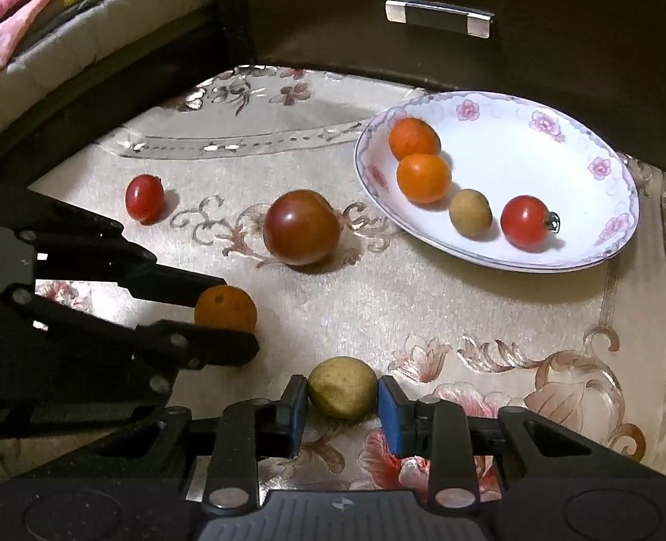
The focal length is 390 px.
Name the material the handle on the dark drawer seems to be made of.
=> Shiny metal
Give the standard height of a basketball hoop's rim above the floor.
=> 10 feet (about 3.05 m)
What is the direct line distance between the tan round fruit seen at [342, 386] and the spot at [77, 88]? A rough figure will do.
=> Best guess: 39 centimetres.
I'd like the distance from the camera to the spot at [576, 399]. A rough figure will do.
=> The camera is 15 centimetres from the spot at [576, 399].
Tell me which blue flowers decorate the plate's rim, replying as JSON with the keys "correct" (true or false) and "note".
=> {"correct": false, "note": "The flowers on the plate's rim are pink, not blue."}
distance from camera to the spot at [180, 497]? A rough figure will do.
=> Looks like 5 centimetres.
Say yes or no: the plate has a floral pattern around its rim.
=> Yes, it does.
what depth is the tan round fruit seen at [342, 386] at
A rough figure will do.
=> Roughly 13 centimetres from the viewpoint.
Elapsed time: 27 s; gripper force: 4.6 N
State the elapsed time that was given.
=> The elapsed time is 27 s.
